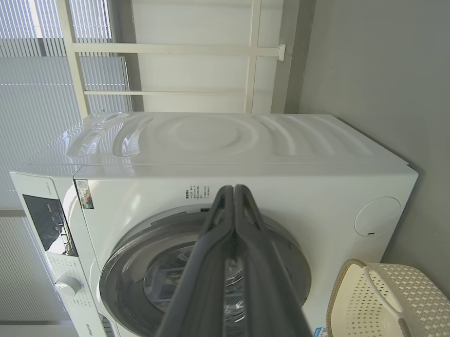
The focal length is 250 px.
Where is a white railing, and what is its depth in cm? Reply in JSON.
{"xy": [76, 47], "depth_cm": 100.3}
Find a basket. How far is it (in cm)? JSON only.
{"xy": [414, 310], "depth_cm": 38.1}
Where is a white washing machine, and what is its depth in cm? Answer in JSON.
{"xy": [120, 184], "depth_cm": 46.1}
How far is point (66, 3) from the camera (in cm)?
94.5
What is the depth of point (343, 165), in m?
0.515
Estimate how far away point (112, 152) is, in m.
0.520
